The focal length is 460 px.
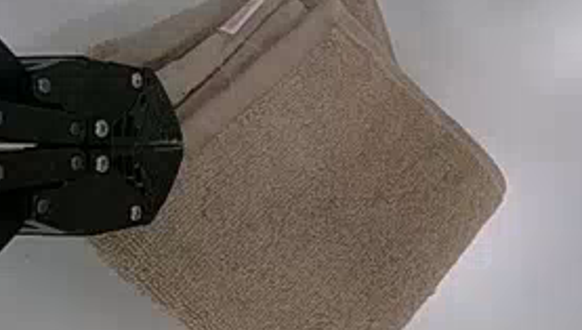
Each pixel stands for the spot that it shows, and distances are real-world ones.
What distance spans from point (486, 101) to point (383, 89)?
13.6cm

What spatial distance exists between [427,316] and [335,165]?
0.461 feet

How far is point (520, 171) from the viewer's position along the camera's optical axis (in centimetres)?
36.0

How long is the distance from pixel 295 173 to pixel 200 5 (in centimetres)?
10.0

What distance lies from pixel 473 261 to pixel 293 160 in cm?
17.9

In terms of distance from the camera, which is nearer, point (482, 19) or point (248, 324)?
point (248, 324)

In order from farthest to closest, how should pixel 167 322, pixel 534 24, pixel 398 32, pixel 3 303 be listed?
pixel 534 24
pixel 398 32
pixel 167 322
pixel 3 303

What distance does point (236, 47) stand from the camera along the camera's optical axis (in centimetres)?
23.4

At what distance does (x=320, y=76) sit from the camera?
0.807 feet

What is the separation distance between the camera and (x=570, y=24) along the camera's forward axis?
1.313 feet

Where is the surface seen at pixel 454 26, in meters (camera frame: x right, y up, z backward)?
(0.124, 0.105, -0.330)

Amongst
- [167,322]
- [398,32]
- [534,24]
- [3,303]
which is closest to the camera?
[3,303]

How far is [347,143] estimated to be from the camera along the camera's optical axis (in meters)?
0.249

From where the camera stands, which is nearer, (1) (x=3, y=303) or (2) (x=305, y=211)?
(1) (x=3, y=303)

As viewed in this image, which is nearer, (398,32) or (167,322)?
(167,322)

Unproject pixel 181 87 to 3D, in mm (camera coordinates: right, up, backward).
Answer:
(-52, 38, -224)

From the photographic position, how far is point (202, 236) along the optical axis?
22.7cm

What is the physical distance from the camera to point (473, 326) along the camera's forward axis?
0.331m

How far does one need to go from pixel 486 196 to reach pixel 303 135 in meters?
0.112

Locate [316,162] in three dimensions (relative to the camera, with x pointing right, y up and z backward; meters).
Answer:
(0.014, 0.001, -0.245)

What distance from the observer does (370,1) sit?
27.4 cm

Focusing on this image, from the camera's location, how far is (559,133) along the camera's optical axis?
0.387 m

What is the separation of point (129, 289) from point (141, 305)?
0.034 feet
